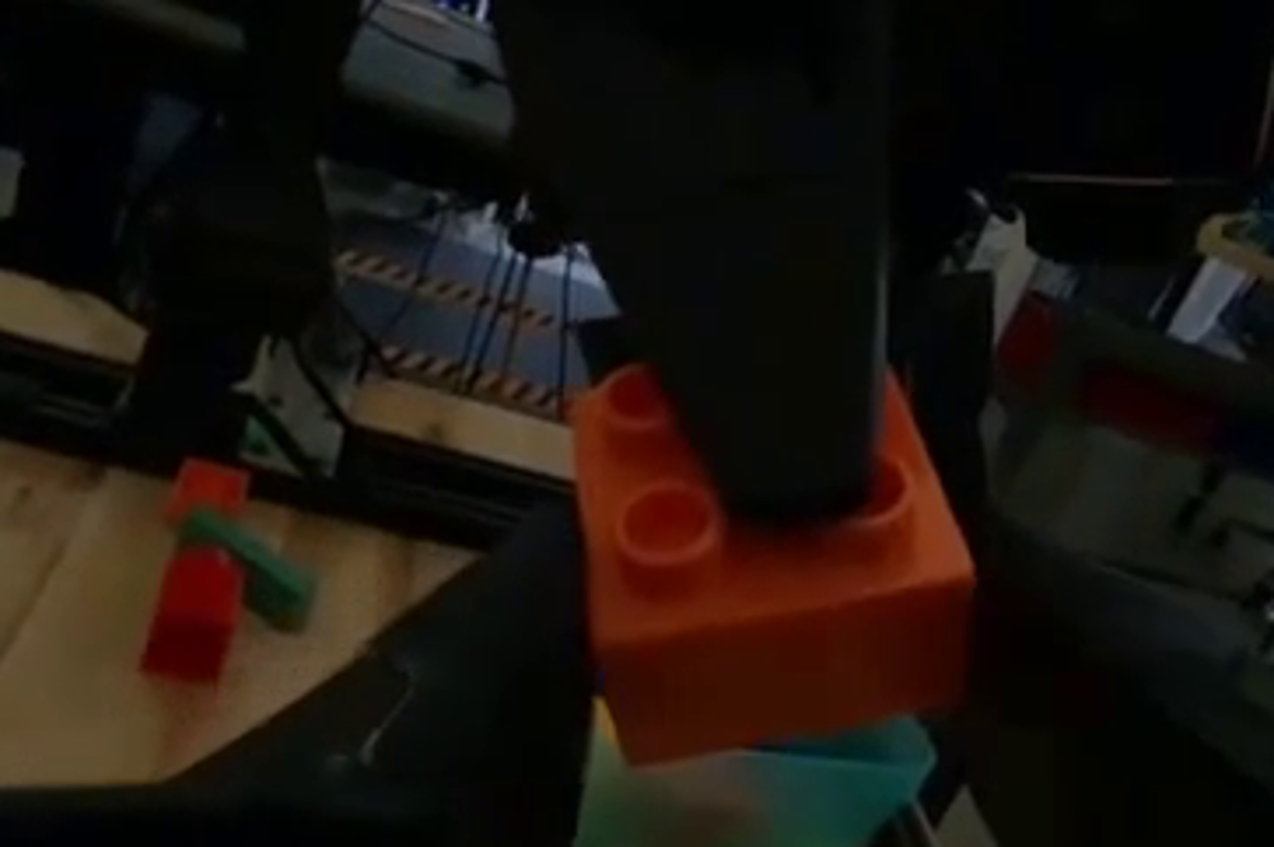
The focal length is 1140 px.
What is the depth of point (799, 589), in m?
0.090
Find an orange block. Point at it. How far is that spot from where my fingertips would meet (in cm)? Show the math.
Where the fingertips would meet: at (785, 548), depth: about 10.9 cm
Orange block: at (775, 631), depth: about 9.0 cm
Forward = object depth - fingertip depth = 9.0 - 10.9 = -1.9 cm
Right of the fingertips: about -0.3 cm
Down from the fingertips: about 0.4 cm
Straight-line distance = sqrt(forward^2 + right^2 + down^2) = sqrt((-1.9)^2 + (-0.3)^2 + 0.4^2) = 2.0 cm
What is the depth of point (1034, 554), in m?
0.092
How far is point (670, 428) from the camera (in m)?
0.102
